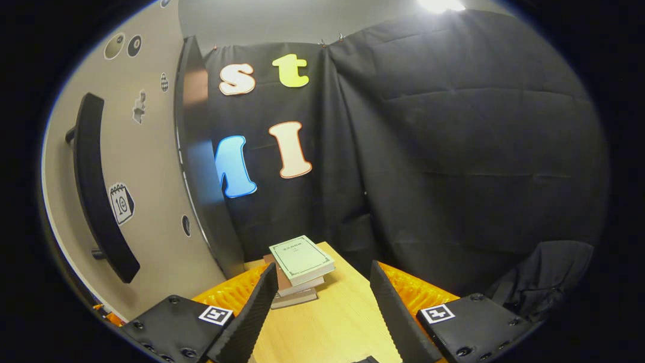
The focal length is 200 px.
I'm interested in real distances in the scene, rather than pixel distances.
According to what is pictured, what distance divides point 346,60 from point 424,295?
113.7 centimetres

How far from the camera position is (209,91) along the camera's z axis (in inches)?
28.02

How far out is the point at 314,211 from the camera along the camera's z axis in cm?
100.1

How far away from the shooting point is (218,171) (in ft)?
2.490

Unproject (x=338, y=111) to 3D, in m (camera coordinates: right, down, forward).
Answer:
(0.085, -0.414, 0.933)

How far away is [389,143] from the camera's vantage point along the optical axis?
2.490ft

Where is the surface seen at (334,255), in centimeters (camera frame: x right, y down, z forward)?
(5.3, 38.1, 80.6)

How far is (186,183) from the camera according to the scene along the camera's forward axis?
0.324 m

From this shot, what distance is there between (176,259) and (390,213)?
78.2cm

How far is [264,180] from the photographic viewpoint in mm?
877

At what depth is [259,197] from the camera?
868mm

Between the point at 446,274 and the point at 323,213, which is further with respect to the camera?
the point at 323,213

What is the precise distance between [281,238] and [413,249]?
63.6 cm

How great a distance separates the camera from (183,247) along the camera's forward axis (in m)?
0.242

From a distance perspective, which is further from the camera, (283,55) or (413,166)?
(283,55)

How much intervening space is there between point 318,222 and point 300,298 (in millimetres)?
518

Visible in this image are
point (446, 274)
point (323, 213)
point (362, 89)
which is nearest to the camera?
point (446, 274)
